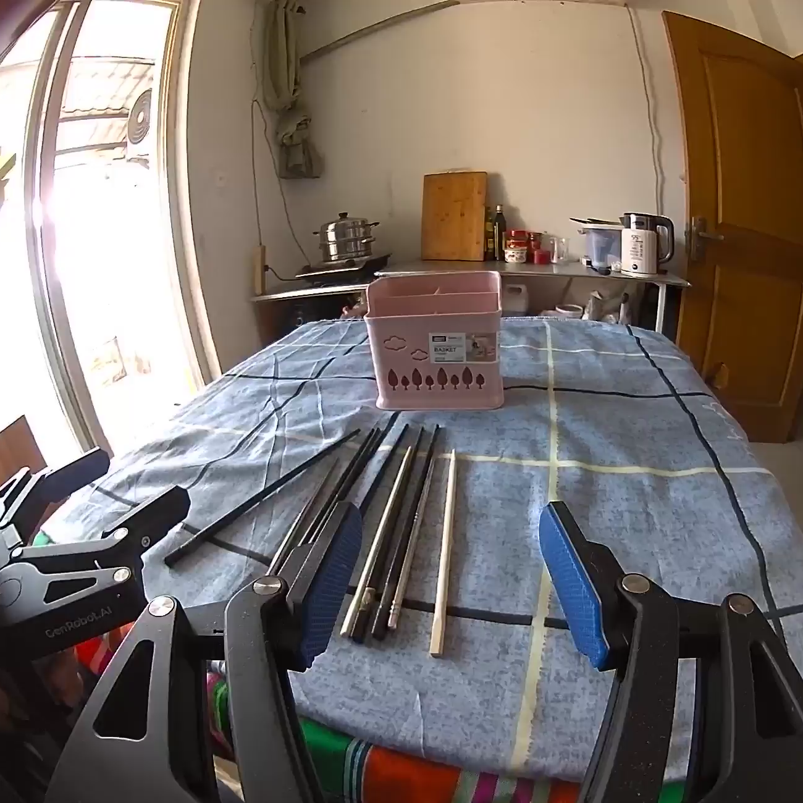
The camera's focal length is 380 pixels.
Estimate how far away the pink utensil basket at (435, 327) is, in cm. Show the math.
Physical size ≈ 13.8 cm
Edges: (370, 342), (498, 339)
Size in pixels = √((498 - 370)² + (342 - 339)²) = 128 px
Distance = focal length × physical size / size in pixels = 380 × 13.8 / 128 = 41.0 cm
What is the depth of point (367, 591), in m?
0.215
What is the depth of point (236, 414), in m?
0.448
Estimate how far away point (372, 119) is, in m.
1.468
